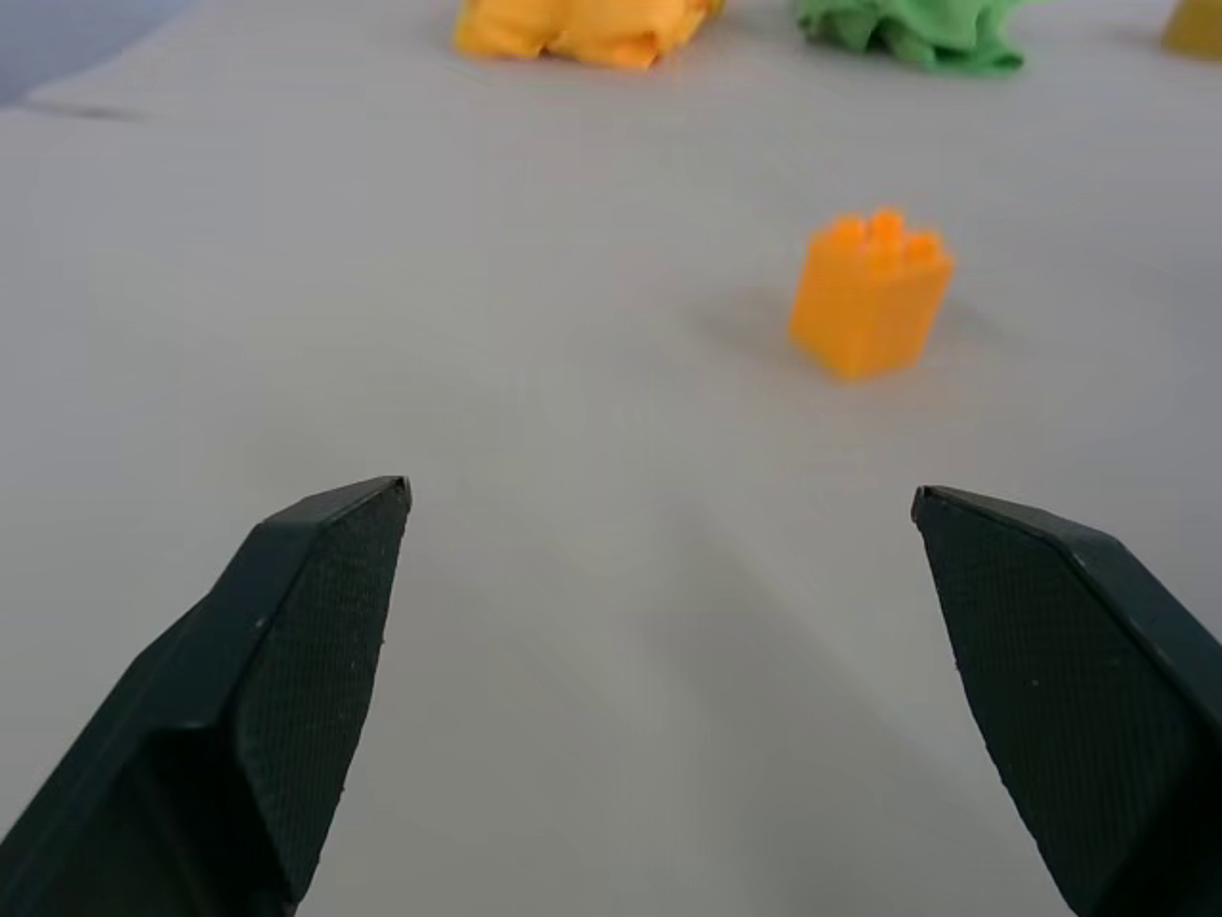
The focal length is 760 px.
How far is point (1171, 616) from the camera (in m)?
0.065
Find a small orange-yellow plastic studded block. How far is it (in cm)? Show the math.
Pixel: (875, 277)
Edge pixels: (835, 376), (899, 214)
Span in the image = sqrt((899 - 835)^2 + (376 - 214)^2) = 174 px
Real span ≈ 5.3 cm
Distance from the camera = focal length * real span / span in the image = 760 * 5.3 / 174 = 23.1 cm
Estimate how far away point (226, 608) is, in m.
0.064
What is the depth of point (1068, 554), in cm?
7.3
